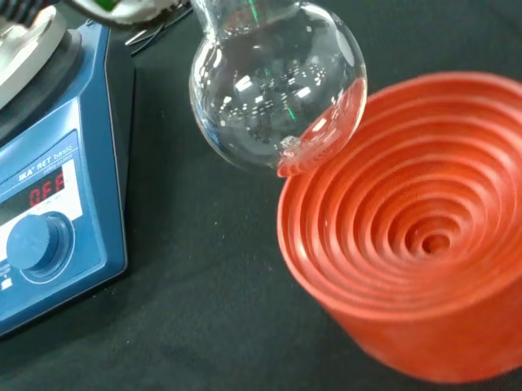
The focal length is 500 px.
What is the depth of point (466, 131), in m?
0.18
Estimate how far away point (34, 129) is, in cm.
32.4
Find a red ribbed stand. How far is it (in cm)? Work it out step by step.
Pixel: (416, 269)
Edge pixels: (399, 83), (399, 371)
Span in pixels = 371 − 83 = 288 px
Real span ≈ 10.5 cm
Distance = focal length × real span / span in pixels = 500 × 10.5 / 288 = 18.2 cm
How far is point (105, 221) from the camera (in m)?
0.28
